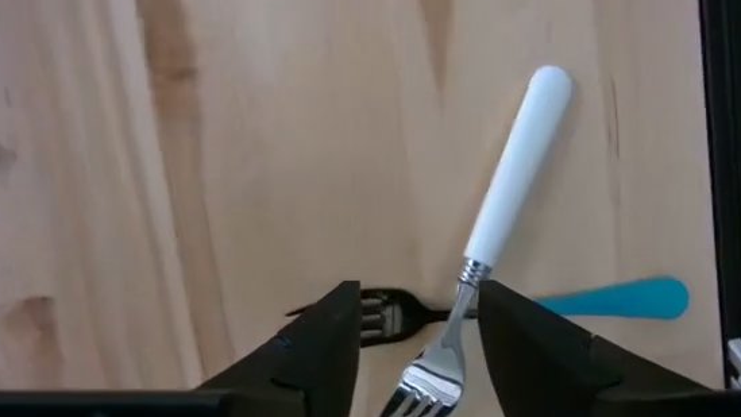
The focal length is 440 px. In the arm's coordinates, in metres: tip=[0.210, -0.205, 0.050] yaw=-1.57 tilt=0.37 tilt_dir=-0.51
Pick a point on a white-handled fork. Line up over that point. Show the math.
White-handled fork: at (425, 398)
Where the gripper would land: (380, 269)
Gap right in the picture ~ 0.017 m
Gap up in the picture ~ -0.051 m
Picture right, in the arm's axes = (cos(yaw), sin(yaw)) = (cos(-1.57), sin(-1.57)) = (0.001, -1.000)
Picture up, in the arm's axes = (-sin(yaw), cos(yaw)) = (1.000, 0.001)
Move = gap right * picture right + gap up * picture up = 0.017 * (0.001, -1.000) + (-0.051) * (1.000, 0.001) = (-0.051, -0.017) m
Target = tip + move = (0.210, -0.205) + (-0.051, -0.017) = (0.159, -0.222) m
Length of the move = sqrt((-0.051)**2 + (-0.017)**2) = 0.054 m
Lined up before the move (within 0.02 m)? 0.054 >= 0.02, so no
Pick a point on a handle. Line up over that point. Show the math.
Handle: at (548, 93)
Where the gripper would land: (380, 269)
Gap right in the picture ~ 0.068 m
Gap up in the picture ~ 0.070 m
Picture right, in the arm's axes = (cos(yaw), sin(yaw)) = (cos(-1.57), sin(-1.57)) = (0.001, -1.000)
Picture up, in the arm's axes = (-sin(yaw), cos(yaw)) = (1.000, 0.001)
Move = gap right * picture right + gap up * picture up = 0.068 * (0.001, -1.000) + 0.070 * (1.000, 0.001) = (0.070, -0.068) m
Target = tip + move = (0.210, -0.205) + (0.070, -0.068) = (0.280, -0.273) m
Length of the move = sqrt(0.070**2 + (-0.068)**2) = 0.098 m
Lined up before the move (within 0.02 m)? 0.098 >= 0.02, so no
